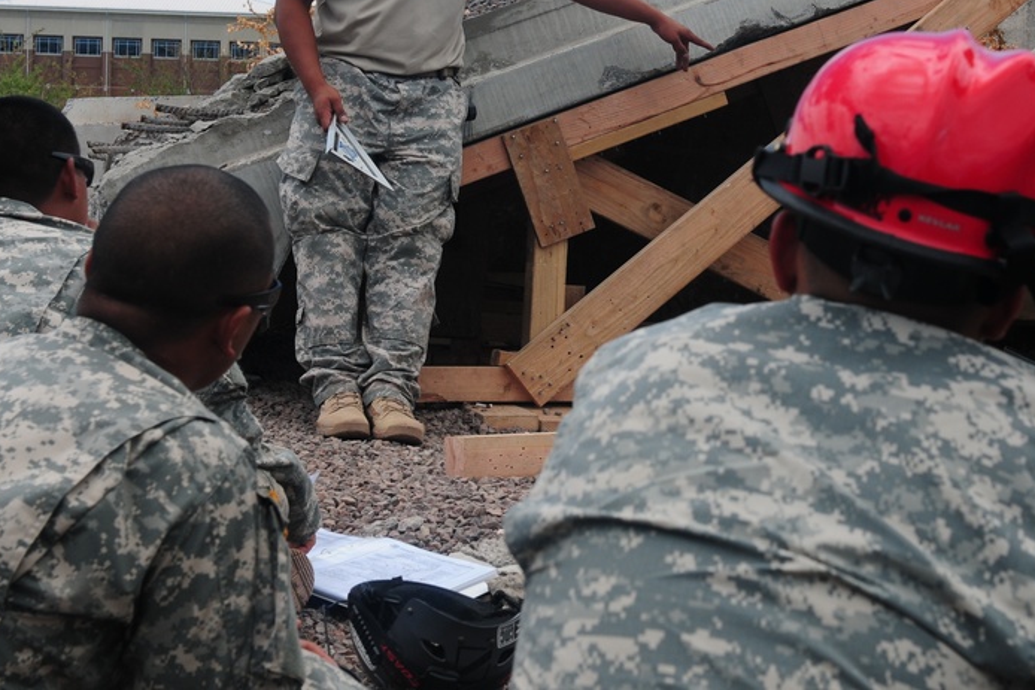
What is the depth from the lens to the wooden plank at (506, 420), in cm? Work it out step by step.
Opposite edges: (474, 414), (540, 414)
Real span parallel to the image plane ≈ 24.6 cm
Apparent span = 540 - 474 = 66 px
Focal length ≈ 1460 px
Distance from the camera = focal length · real span / apparent span = 1460 · 24.6 / 66 = 544.2 cm
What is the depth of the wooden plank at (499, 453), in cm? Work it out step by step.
Opposite edges: (444, 456), (548, 454)
Real span parallel to the image plane ≈ 33.9 cm
Apparent span = √((548 - 444)² + (456 - 454)²) = 104 px
Distance from the camera = focal length · real span / apparent span = 1460 · 33.9 / 104 = 475.9 cm
